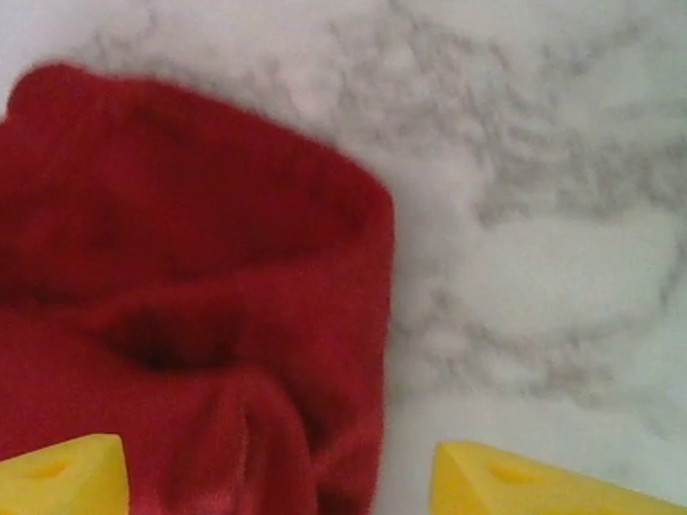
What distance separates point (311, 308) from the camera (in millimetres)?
124

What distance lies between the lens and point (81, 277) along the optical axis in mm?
155

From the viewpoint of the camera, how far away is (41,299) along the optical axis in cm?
16.0

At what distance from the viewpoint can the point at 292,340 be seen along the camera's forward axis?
0.125 m

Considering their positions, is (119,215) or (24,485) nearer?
(24,485)

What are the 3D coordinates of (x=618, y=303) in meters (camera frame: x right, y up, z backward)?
(0.048, -0.008, -0.123)

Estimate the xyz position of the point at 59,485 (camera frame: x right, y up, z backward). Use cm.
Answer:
(-3.2, -2.6, -7.4)

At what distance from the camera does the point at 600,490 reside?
7.9cm

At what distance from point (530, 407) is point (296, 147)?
0.068m

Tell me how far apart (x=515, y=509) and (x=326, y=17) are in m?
0.097

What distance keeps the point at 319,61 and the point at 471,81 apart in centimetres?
3.1

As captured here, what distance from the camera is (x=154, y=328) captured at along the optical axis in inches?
5.37

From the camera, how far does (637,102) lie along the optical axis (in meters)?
0.116

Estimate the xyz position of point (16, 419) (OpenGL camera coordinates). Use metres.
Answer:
(-0.062, -0.031, -0.122)

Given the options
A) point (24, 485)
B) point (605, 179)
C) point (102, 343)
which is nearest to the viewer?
point (24, 485)

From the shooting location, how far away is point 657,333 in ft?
0.401

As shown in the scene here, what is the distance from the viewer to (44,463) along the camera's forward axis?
80 millimetres

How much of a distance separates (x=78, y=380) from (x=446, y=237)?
77mm

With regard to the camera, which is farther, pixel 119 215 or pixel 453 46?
pixel 119 215

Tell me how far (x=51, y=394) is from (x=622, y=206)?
0.361 feet

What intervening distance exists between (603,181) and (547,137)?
0.040 ft

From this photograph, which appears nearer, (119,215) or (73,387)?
(73,387)

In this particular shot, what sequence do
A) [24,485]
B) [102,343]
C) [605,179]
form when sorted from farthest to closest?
[102,343]
[605,179]
[24,485]
